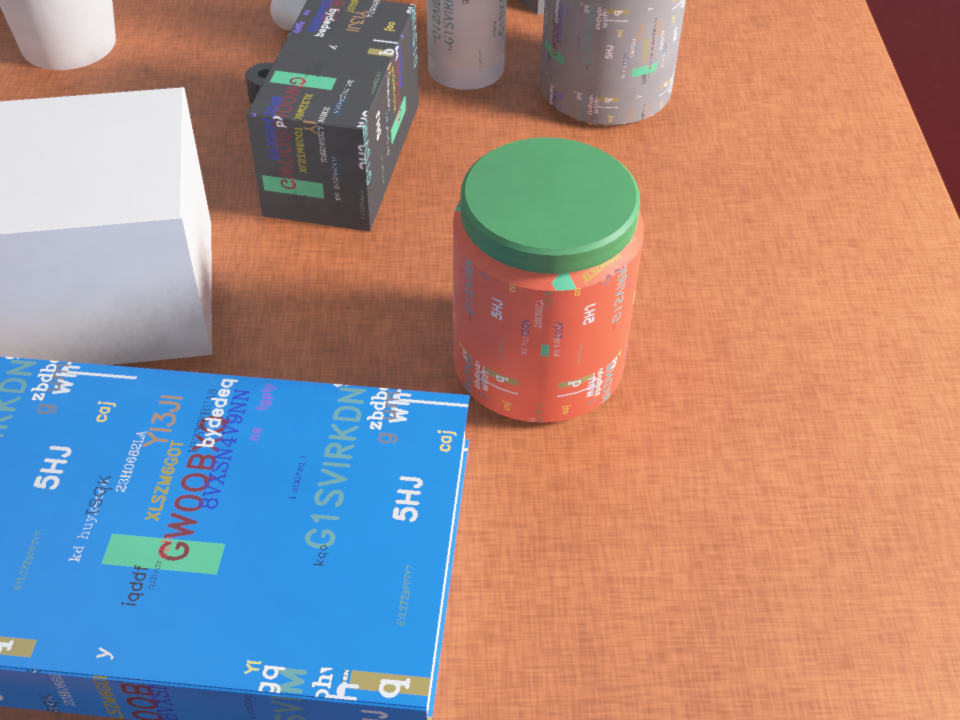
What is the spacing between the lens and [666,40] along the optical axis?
2.452 ft

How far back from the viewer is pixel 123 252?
59.0cm

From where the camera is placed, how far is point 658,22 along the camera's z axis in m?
0.731

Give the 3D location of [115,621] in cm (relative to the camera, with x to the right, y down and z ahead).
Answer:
(-14.9, 10.7, 50.6)

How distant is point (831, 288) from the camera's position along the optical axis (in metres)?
0.691

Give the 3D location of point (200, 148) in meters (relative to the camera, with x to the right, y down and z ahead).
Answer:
(-0.173, -0.131, 0.767)

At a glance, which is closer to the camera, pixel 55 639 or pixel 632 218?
pixel 55 639

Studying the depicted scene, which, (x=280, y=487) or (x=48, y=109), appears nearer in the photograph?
(x=280, y=487)

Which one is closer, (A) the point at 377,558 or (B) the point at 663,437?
(A) the point at 377,558

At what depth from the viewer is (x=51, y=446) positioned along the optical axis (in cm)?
56.6

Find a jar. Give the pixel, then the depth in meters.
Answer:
(544, 277), 0.548 meters

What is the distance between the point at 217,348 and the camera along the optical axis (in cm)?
65.5

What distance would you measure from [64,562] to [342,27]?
1.175 ft

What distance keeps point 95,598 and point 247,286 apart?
0.225 meters

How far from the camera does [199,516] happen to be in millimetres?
541

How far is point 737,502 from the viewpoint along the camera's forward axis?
592mm

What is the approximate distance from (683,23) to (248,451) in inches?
18.83

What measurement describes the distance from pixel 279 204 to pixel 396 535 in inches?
10.10
